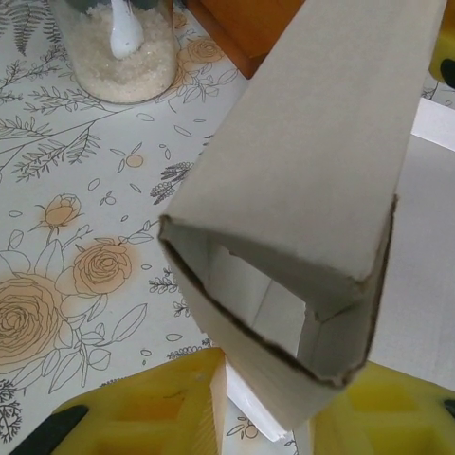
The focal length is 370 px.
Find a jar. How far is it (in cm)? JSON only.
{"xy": [136, 73], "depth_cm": 21.1}
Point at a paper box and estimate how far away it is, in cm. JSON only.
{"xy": [287, 310], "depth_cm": 17.9}
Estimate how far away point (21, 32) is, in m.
0.246
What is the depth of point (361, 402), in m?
0.071
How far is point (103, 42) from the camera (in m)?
0.191
